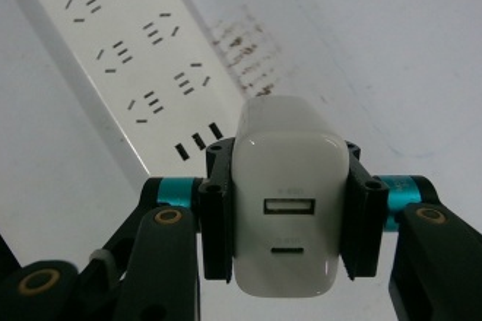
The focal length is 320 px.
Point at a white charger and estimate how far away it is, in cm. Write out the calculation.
Location: (285, 196)
Edges: (235, 196), (343, 196)
Apparent size = 343 - 235 = 108 px
Physical size ≈ 2.9 cm
Distance = focal length × physical size / apparent size = 320 × 2.9 / 108 = 8.6 cm
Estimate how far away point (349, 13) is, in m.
0.26
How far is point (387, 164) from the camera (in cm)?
25.7
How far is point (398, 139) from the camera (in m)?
0.26
